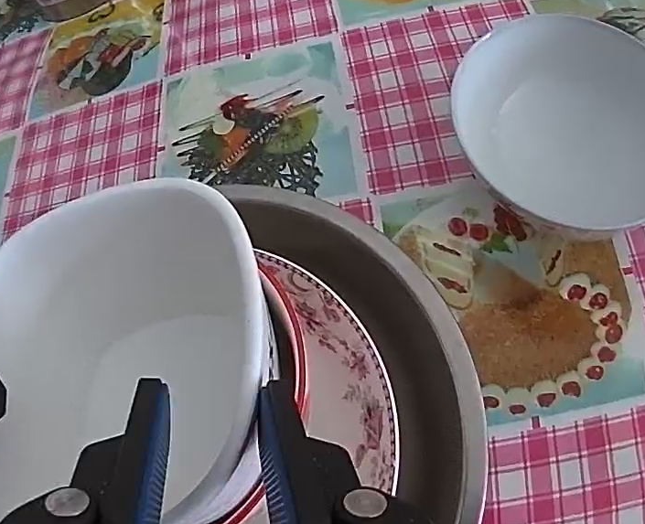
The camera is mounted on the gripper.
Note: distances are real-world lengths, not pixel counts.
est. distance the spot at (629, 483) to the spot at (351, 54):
27.7cm
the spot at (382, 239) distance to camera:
21.1cm
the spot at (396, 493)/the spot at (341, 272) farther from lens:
The spot at (341, 272)
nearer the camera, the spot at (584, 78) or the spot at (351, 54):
The spot at (584, 78)
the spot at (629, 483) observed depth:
20.2cm
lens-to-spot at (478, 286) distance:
25.5cm
